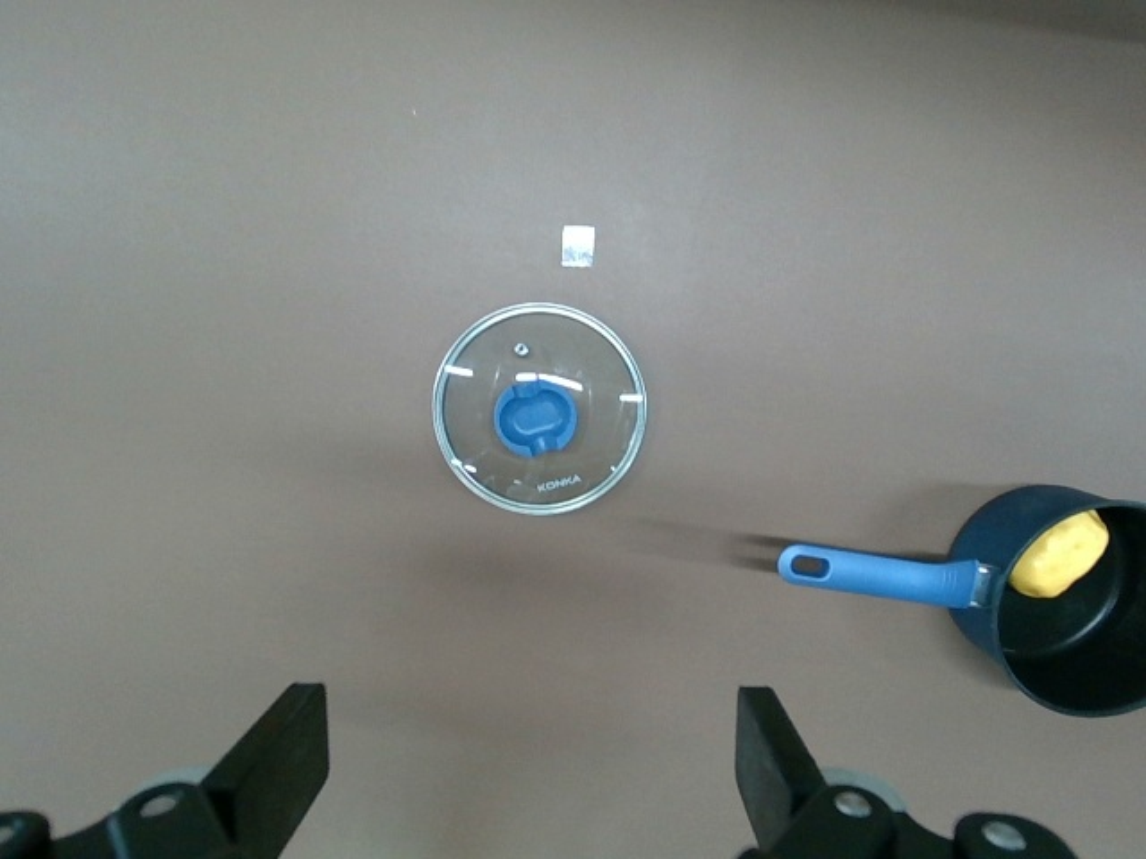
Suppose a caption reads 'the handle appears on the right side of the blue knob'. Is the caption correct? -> yes
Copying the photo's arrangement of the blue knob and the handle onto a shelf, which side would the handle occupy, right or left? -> right
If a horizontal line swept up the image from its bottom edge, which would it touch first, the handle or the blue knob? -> the handle
